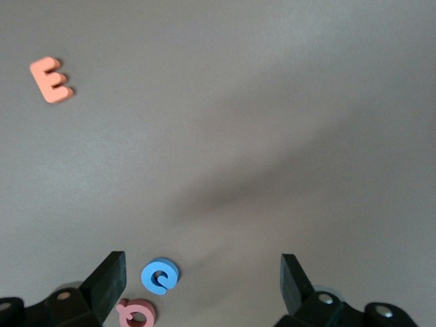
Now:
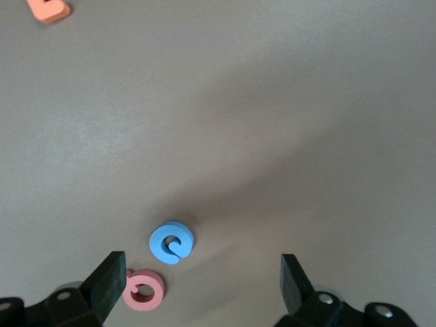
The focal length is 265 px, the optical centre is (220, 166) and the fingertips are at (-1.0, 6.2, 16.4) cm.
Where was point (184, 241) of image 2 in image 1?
[171, 275]
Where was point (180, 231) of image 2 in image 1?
[166, 267]
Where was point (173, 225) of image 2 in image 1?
[161, 261]
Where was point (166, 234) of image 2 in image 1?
[155, 269]
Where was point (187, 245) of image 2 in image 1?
[173, 278]
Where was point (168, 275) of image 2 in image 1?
[158, 303]
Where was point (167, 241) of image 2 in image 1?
[156, 275]
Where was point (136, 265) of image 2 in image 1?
[131, 295]
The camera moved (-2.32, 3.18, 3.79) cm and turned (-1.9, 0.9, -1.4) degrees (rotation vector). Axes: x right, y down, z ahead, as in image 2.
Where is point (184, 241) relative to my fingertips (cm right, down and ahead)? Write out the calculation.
Same point in image 1: (171, 275)
Lens distortion: small
With the camera's turn undone = (171, 275) rotated by (1.9, -0.9, 1.4) degrees = (165, 264)
Disparity in y = 264 - 241 = 23 px
Pixels from centre = 264 - 166 = 98 px
Depth = (focal length * move down - pixels from centre * move ahead) / disparity = (265 * 3.18 - 98 * 3.79) / 23 = (842.7 - 371.42) / 23 = 471.28 / 23 = 20.5 cm
Right of the camera = (x - centre x) * depth / focal length = (184 - 220) * 20.5 / 265 = -2.8 cm
Down from the camera = (y - centre y) * depth / focal length = (241 - 166) * 20.5 / 265 = 5.8 cm
From the fingertips = (right, down, depth) - fingertips = (-2.8, 5.8, 20.5) - (-1.0, 6.2, 16.4) = (-1.8, -0.4, 4.1) cm
If I closed now, would that point be between the fingertips? no
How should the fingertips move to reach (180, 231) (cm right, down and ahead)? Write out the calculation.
Same point in image 1: (166, 267)
Lens distortion: small
With the camera's turn undone = (166, 267) rotated by (1.9, -0.9, 1.4) degrees = (160, 256)
Disparity in y = 256 - 231 = 25 px
Pixels from centre = 256 - 166 = 90 px
Depth = (focal length * move down - pixels from centre * move ahead) / disparity = (265 * 3.18 - 90 * 3.79) / 25 = (842.7 - 341.1) / 25 = 501.6 / 25 = 20.1 cm
Right of the camera = (x - centre x) * depth / focal length = (180 - 220) * 20.1 / 265 = -3.0 cm
Down from the camera = (y - centre y) * depth / focal length = (231 - 166) * 20.1 / 265 = 4.9 cm
From the fingertips = (right, down, depth) - fingertips = (-3.0, 4.9, 20.1) - (-1.0, 6.2, 16.4) = (-2.0, -1.3, 3.7) cm
If I closed now, would that point be between the fingertips? no
